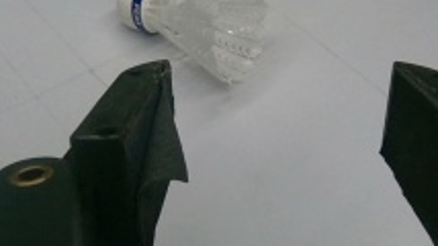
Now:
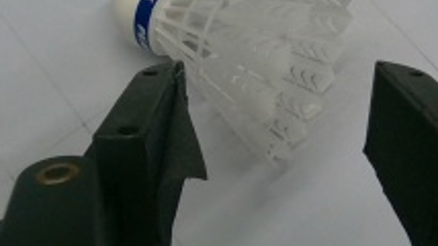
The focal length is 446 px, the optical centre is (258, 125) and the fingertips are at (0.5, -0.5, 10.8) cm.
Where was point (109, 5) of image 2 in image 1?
[114, 3]
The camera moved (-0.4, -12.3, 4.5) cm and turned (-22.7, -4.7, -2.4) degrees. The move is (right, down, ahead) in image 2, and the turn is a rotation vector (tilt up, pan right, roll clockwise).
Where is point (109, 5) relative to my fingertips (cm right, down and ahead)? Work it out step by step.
Match in image 1: (114, 3)
Lens distortion: small
Without the rotation = (114, 3) rotated by (22.7, 4.7, 2.4) degrees = (137, -224)
Disparity in y = -224 - 5 = -229 px
Pixels from centre = -224 - 125 = -349 px
Depth = (focal length * move down - pixels from centre * move ahead) / disparity = (446 * (-12.3) - (-349) * 4.5) / (-229) = (-5485.8 - (-1570.5)) / (-229) = -3915.3 / (-229) = 17.1 cm
Right of the camera = (x - centre x) * depth / focal length = (109 - 258) * 17.1 / 446 = -5.7 cm
Down from the camera = (y - centre y) * depth / focal length = (5 - 125) * 17.1 / 446 = -4.6 cm
Offset = (right, down, depth) - fingertips = (-5.7, -4.6, 17.1) - (0.5, -0.5, 10.8) = (-6.2, -4.1, 6.3) cm
Is that point where the fingertips would close? no
